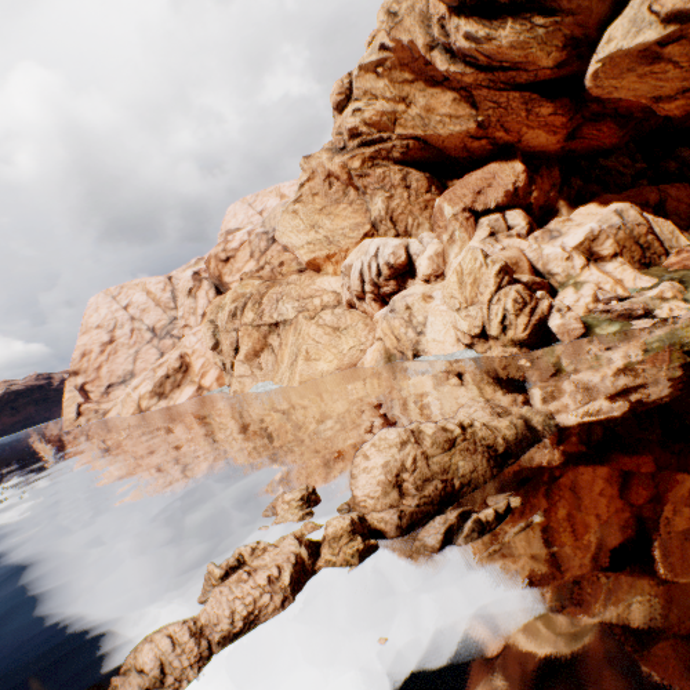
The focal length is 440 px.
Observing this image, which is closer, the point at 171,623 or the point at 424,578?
the point at 424,578

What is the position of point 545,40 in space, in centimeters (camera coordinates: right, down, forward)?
(1364, -2076, 3048)

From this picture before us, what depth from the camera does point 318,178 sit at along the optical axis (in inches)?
2340

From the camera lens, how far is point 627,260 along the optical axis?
3558cm

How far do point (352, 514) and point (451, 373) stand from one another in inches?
795

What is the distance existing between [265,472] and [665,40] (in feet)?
112

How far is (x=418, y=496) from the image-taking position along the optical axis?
45.0ft

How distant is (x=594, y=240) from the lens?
3581 centimetres

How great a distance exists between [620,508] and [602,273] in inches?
1114

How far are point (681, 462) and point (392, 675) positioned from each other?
10.2 metres

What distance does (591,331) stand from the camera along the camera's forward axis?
1235 inches

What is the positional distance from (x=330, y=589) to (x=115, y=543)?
13030 mm

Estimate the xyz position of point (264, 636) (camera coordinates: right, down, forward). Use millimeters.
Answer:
(-1997, 7157, 10767)

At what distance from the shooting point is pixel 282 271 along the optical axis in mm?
71717

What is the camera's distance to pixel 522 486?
46.6ft

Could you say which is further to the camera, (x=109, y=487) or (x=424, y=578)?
(x=109, y=487)

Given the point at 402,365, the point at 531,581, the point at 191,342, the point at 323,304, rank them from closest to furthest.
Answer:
1. the point at 531,581
2. the point at 402,365
3. the point at 323,304
4. the point at 191,342

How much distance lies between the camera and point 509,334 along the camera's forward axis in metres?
31.9

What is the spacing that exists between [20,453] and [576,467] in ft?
269

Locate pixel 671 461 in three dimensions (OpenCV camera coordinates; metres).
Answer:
(9.49, 3.40, 13.05)

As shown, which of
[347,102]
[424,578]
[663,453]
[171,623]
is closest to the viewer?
[424,578]

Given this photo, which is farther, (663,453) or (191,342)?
(191,342)

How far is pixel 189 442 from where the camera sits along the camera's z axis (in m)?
37.0
